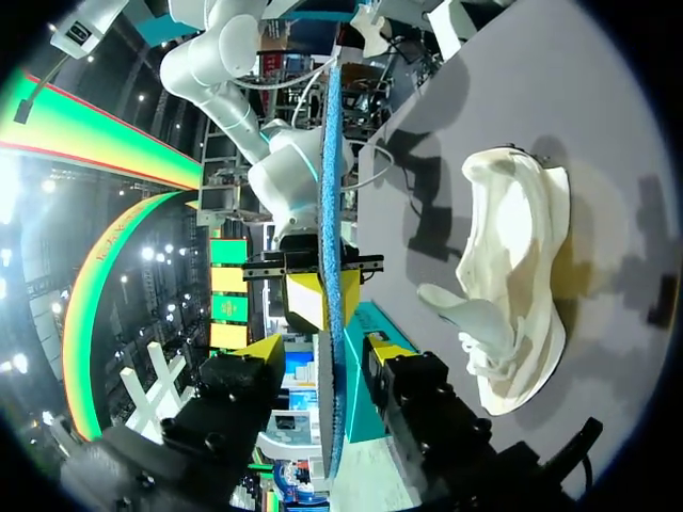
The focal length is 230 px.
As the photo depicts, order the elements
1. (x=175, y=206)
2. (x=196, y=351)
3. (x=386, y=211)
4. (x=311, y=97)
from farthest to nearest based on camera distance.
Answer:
(x=196, y=351)
(x=175, y=206)
(x=311, y=97)
(x=386, y=211)

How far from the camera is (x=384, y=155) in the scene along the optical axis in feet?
2.13

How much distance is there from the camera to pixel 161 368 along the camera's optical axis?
375.8 cm

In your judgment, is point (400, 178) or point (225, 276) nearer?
point (400, 178)

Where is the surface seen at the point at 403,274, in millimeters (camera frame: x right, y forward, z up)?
(176, 547, -49)

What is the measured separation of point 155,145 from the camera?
136.30 inches

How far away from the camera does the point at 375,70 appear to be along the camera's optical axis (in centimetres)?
233.1

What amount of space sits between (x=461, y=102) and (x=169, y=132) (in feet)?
22.71

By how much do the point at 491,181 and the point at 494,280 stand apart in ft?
0.33

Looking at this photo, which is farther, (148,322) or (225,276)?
(225,276)

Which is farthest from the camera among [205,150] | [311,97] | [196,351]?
[196,351]

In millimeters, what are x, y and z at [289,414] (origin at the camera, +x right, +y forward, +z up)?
(-1170, 4866, -4252)

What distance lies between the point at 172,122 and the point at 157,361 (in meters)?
6.36

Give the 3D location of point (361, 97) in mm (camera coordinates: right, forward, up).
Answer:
(352, 2357, 2008)

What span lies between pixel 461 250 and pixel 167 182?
20.258 feet

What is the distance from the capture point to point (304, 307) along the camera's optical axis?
0.420ft

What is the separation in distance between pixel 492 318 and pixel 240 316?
8201 millimetres

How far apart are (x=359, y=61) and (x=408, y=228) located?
160.87 inches

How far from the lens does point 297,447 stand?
4.28 m

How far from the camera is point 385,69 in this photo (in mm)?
2047

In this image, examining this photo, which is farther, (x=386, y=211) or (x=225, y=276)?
(x=225, y=276)

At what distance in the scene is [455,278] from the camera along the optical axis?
343 mm

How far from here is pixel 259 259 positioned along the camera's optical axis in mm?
204
